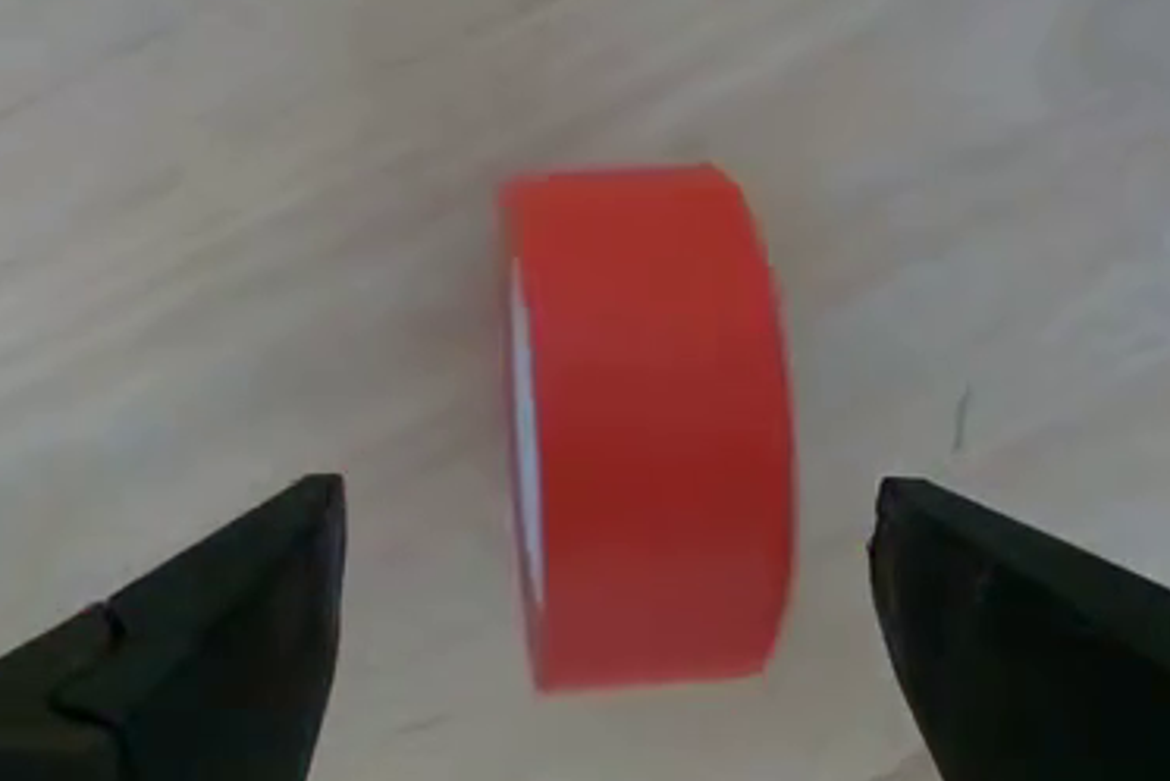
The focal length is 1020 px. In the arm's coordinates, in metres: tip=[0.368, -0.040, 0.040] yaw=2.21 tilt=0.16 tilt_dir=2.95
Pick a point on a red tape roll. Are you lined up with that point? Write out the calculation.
Red tape roll: pixel (647, 421)
Spot straight below the gripper: (601, 508)
Gap right in the picture ≈ 0.002 m
Gap up in the picture ≈ 0.014 m
Picture right, in the arm's axes = (cos(yaw), sin(yaw)) = (cos(2.21), sin(2.21)) = (-0.597, 0.803)
Picture up, in the arm's axes = (-sin(yaw), cos(yaw)) = (-0.803, -0.597)
Move = gap right · picture right + gap up · picture up = 0.002 · (-0.597, 0.803) + 0.014 · (-0.803, -0.597) = (-0.012, -0.007) m
Target = tip + move = (0.368, -0.040) + (-0.012, -0.007) = (0.356, -0.047) m
Length of the move = √((-0.012)² + (-0.007)²) = 0.014 m
Lined up (within 0.02 m)? 0.014 < 0.02, so yes
